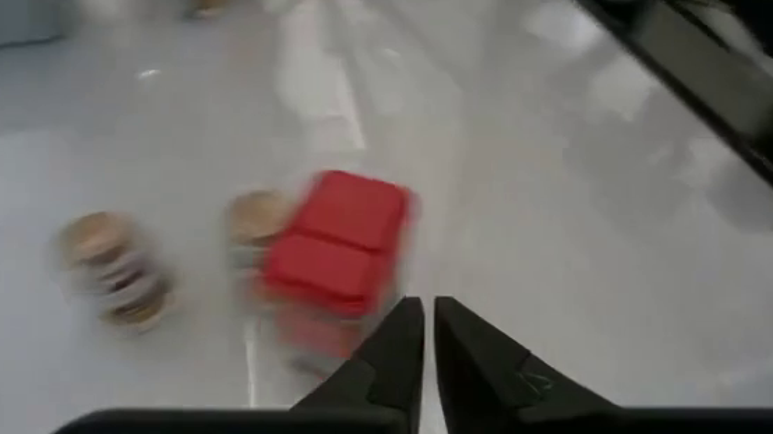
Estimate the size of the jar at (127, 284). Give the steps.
Physical size ~ 6.4 cm
Opposite edges: (79, 217), (154, 322)
Size in pixels = sqrt((154 - 79)**2 + (322 - 217)**2) = 129 px
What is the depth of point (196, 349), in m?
0.22
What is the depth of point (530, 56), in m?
0.42
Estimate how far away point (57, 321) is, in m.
0.23
